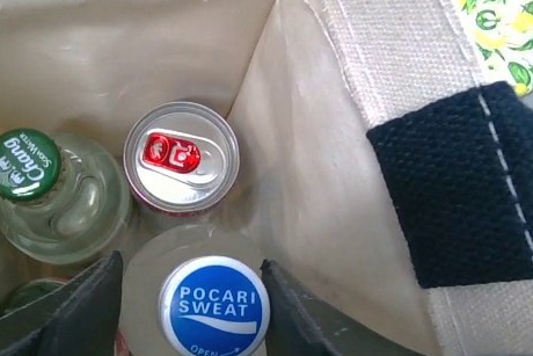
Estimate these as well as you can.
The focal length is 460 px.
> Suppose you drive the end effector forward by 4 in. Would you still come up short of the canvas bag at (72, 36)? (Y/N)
N
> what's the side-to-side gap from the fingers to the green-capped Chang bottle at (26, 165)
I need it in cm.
5.9 to the left
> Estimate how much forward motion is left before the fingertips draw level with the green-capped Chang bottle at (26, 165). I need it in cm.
3.3
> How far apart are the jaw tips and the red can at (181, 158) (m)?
0.068
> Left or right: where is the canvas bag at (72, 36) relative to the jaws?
left
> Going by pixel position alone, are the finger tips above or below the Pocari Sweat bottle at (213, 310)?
above
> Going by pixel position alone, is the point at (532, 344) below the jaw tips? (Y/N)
Y
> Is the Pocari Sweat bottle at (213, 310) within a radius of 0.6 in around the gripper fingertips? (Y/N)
N
